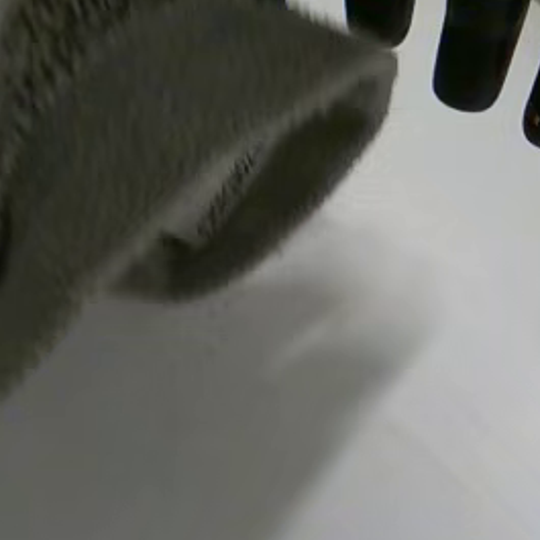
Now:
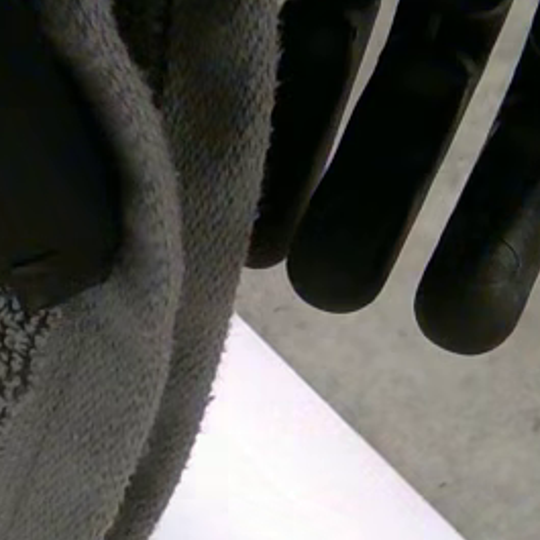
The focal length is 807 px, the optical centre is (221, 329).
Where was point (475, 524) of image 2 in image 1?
out of view
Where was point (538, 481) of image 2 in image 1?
out of view
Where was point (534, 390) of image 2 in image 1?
out of view
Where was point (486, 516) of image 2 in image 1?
out of view
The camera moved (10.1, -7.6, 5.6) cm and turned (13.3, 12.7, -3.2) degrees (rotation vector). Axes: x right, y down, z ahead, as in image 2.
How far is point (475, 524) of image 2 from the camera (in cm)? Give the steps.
In image 1: out of view, so can't triangulate
Estimated depth ≈ 62.1 cm
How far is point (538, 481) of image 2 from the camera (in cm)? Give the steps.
In image 1: out of view, so can't triangulate
Estimated depth ≈ 59.8 cm
